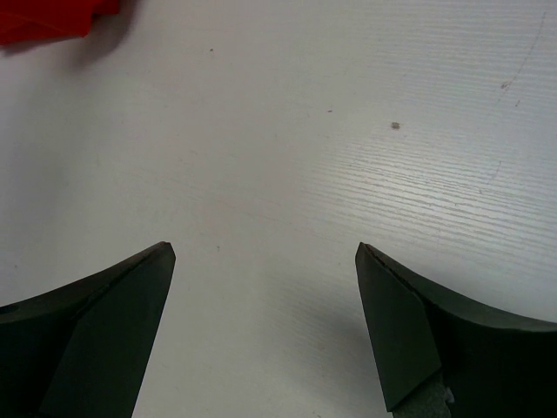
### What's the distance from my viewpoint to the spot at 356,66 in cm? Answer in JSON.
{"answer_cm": 27.6}

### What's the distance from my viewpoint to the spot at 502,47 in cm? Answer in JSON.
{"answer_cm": 23.0}

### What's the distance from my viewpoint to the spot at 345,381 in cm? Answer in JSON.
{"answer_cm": 25.8}

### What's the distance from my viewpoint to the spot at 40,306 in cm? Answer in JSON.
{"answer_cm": 7.7}

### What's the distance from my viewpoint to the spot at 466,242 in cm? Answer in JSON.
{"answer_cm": 22.9}

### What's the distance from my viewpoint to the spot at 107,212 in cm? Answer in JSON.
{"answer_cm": 39.9}

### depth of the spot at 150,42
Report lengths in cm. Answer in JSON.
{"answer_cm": 39.1}

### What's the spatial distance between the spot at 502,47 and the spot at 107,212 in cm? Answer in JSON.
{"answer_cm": 40.8}

